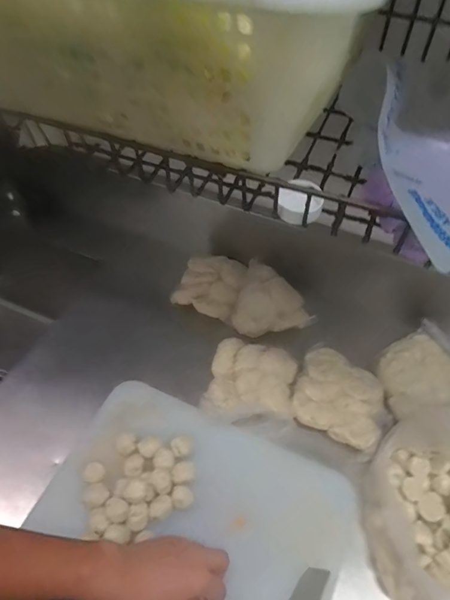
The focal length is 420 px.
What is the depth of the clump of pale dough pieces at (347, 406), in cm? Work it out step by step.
Opposite edges: (298, 375), (391, 421)
Real span: about 16.5 cm
Apparent span = sqrt((391 - 298)^2 + (421 - 375)^2) = 104 px
Distance from the camera = focal length * real span / apparent span = 420 * 16.5 / 104 = 66.6 cm
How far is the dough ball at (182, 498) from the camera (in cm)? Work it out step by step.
Opposite edges: (182, 485), (182, 509)
Real span: about 3.3 cm
Apparent span = 509 - 485 = 24 px
Distance from the camera = focal length * real span / apparent span = 420 * 3.3 / 24 = 57.8 cm
